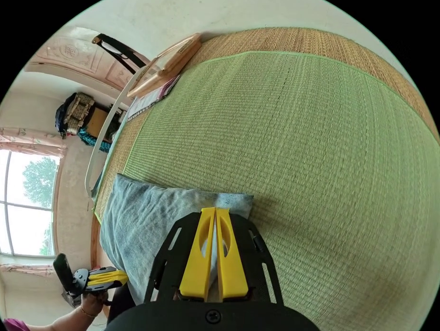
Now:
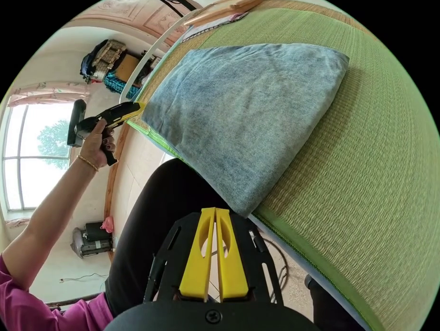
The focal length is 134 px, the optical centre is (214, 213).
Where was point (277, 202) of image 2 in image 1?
hidden
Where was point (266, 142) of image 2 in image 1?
hidden
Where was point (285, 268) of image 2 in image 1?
hidden
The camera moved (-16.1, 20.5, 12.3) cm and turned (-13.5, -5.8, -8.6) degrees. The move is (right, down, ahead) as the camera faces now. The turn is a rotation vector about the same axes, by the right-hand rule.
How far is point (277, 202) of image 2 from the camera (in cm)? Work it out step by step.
Same point in image 1: hidden, so can't triangulate
Depth by eye ≈ 16.4 cm
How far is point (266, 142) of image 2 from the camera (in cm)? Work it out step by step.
Same point in image 1: hidden, so can't triangulate
Depth by eye ≈ 14.7 cm
